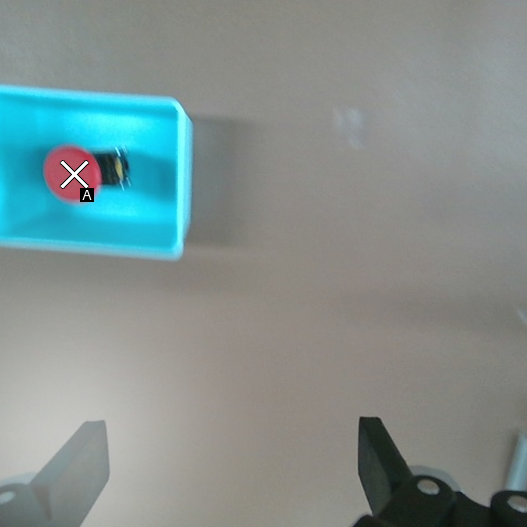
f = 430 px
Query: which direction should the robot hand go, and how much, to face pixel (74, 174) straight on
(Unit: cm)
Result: 11.5 left, then 11.4 up
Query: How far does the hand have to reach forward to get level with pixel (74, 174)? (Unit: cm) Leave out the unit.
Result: 12.8
